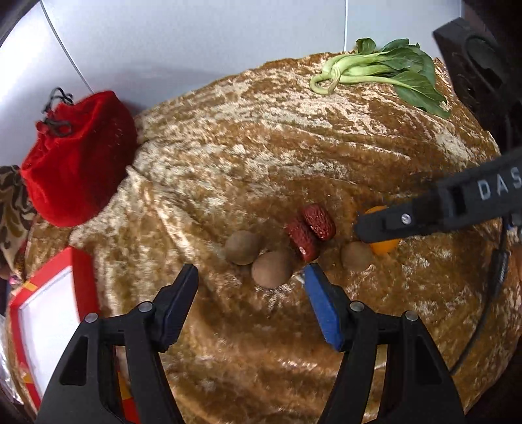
The side of the image the small round brown fruit located at (243,245) must move toward to reach the red velvet pouch is the left.
The vertical direction in the picture that takes the small round brown fruit located at (243,245) to the red velvet pouch is up.
